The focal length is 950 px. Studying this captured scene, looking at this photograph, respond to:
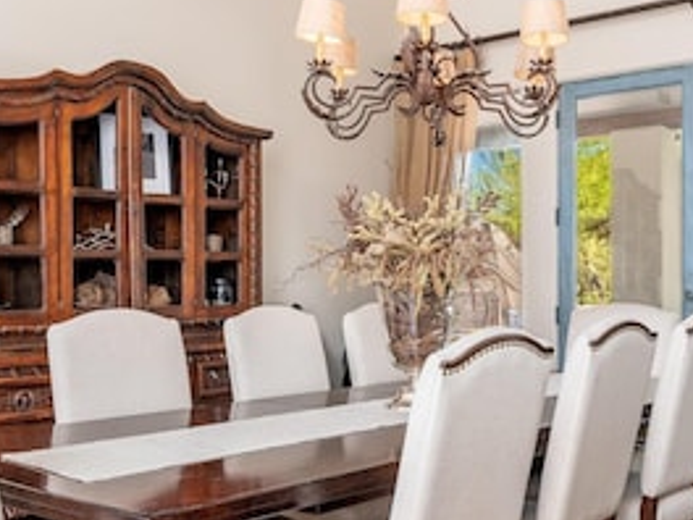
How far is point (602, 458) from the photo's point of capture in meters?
2.55

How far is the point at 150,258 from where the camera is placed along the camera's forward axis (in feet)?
14.5

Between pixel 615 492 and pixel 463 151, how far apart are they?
3.39 metres

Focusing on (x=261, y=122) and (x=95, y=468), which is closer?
(x=95, y=468)

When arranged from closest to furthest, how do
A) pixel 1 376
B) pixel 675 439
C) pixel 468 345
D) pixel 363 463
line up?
pixel 468 345 < pixel 363 463 < pixel 675 439 < pixel 1 376

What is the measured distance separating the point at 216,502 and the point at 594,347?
3.41ft

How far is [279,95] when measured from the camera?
5.55 metres

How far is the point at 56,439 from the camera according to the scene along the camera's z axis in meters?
2.65

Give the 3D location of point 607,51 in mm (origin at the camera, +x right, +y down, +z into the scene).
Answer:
(1471, -1171, 5241)

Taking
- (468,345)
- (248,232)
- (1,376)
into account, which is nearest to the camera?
(468,345)

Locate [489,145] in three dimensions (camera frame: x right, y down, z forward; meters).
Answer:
(0.90, -0.71, 5.90)

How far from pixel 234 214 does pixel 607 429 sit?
2763 millimetres

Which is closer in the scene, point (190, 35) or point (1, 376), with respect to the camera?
point (1, 376)

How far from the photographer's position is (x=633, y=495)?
308 centimetres

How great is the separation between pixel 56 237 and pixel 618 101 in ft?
10.1

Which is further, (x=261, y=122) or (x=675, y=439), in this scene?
(x=261, y=122)

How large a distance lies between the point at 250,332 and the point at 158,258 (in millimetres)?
1017

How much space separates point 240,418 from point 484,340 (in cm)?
120

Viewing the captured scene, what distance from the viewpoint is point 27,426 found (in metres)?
2.95

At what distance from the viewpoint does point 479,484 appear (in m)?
2.05

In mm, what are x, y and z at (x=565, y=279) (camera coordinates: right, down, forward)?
(1288, 115, 5476)

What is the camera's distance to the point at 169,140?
15.0 feet

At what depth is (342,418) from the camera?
298 centimetres
